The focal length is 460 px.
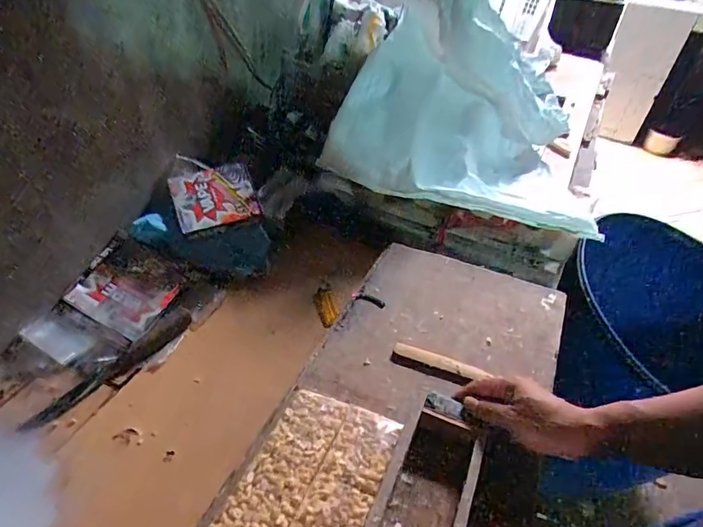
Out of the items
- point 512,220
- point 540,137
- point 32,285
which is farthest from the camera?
point 540,137

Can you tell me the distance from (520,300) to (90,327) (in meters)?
0.669

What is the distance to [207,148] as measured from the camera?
2.746 ft

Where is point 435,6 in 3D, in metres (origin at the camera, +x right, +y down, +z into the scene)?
(0.149, -0.454, 0.812)

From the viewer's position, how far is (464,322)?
695 mm

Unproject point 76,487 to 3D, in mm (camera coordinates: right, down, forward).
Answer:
(-330, 269, 552)

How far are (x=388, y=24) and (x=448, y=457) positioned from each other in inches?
31.48

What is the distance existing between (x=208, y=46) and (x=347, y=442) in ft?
2.224

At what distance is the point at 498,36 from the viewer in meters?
0.870

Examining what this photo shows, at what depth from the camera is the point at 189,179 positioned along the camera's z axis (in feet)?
2.743

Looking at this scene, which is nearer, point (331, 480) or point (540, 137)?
point (331, 480)

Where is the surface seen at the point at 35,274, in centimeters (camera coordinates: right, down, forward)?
(-48.0, 1.7, 69.9)

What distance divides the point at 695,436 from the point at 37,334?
826mm

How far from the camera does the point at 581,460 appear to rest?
1.497 ft

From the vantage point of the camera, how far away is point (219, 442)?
23.75 inches

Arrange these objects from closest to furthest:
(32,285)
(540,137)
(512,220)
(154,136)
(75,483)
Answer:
(75,483), (32,285), (154,136), (512,220), (540,137)

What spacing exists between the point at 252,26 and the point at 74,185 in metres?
0.466

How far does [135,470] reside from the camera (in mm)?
566

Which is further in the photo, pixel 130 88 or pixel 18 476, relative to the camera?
pixel 130 88

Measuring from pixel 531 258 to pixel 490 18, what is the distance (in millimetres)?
440

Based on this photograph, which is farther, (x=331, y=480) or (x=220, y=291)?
(x=220, y=291)

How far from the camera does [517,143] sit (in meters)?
1.163

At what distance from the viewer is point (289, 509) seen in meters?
0.438
